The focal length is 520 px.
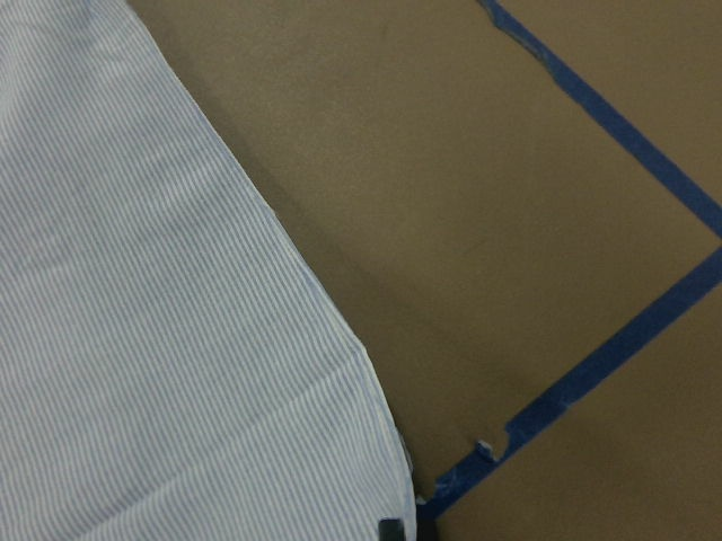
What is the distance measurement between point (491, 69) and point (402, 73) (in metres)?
0.041

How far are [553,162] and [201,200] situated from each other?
0.154 meters

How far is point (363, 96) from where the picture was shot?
24.2 centimetres

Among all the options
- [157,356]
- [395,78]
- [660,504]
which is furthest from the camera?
[395,78]

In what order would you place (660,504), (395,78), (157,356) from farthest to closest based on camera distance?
(395,78), (157,356), (660,504)

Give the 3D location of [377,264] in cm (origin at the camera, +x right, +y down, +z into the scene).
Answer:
(0.6, -0.2, 21.9)

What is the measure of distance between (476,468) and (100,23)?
27.8 cm

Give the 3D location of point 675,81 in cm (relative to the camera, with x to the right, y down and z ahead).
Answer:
(13.6, -8.2, 22.6)

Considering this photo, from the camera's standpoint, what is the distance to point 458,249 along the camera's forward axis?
0.711 ft

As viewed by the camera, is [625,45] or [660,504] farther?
[625,45]

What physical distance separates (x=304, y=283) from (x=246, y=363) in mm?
40

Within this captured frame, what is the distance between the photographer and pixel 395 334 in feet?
0.690

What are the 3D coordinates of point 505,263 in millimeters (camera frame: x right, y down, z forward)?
(59, -2, 213)

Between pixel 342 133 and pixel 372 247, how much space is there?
0.057 meters

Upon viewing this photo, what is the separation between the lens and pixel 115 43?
0.263 meters

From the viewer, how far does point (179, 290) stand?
0.222m

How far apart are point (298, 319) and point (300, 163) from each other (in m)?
0.072

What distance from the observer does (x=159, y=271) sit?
0.225 m

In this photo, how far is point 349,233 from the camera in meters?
0.224

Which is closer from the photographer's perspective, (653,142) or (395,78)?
(653,142)

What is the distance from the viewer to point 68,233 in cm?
23.4

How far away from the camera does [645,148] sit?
0.220 meters

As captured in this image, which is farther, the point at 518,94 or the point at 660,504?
the point at 518,94
